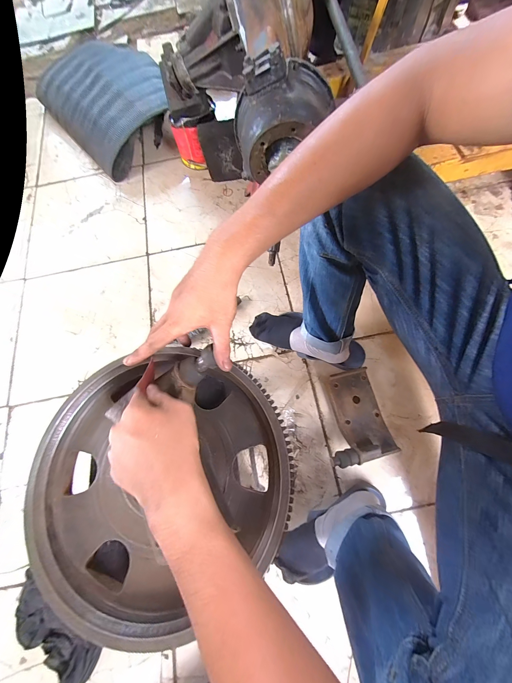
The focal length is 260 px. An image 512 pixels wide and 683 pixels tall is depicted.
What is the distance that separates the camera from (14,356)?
2.406 feet

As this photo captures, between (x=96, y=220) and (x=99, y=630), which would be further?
(x=96, y=220)

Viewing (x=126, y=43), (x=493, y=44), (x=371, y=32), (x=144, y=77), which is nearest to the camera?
(x=493, y=44)

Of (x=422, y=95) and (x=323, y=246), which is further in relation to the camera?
(x=323, y=246)

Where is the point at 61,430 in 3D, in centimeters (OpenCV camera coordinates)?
(-24.9, 11.4, 32.9)

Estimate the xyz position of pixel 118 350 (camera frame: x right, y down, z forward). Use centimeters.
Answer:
(-38.4, 2.5, 71.6)

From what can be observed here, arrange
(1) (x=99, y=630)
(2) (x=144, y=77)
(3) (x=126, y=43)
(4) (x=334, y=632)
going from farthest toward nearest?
1. (3) (x=126, y=43)
2. (2) (x=144, y=77)
3. (4) (x=334, y=632)
4. (1) (x=99, y=630)

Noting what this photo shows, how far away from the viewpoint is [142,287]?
780mm

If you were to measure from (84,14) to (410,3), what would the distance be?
139.0 cm

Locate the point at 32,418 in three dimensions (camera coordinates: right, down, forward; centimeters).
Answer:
(-58.3, 20.2, 66.9)

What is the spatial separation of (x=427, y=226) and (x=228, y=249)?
0.779ft

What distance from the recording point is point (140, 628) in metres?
0.259

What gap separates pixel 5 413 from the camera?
677 millimetres

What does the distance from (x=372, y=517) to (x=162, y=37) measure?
1.806 m

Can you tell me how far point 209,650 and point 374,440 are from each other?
531 mm

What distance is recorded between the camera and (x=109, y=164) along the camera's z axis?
2.959 ft

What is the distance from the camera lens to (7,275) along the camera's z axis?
2.619 feet

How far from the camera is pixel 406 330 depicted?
388 millimetres

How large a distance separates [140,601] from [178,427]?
8.47 inches

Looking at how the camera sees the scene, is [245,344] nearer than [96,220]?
Yes

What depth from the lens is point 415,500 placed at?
0.567 meters

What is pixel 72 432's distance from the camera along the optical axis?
0.340m

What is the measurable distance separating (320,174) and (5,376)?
0.924m
